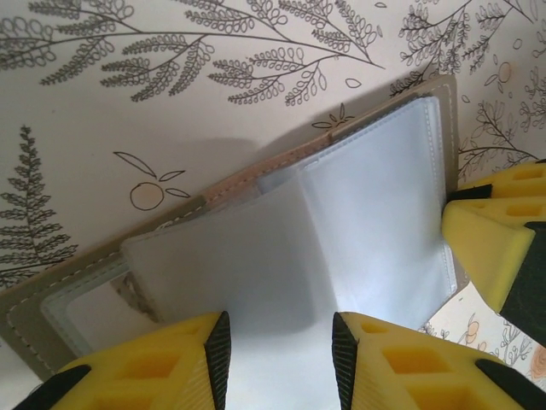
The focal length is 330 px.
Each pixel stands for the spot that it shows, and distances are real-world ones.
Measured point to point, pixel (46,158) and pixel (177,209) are 3.4 cm apart.
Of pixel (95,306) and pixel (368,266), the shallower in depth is pixel (95,306).
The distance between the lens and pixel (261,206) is 9.5 cm.
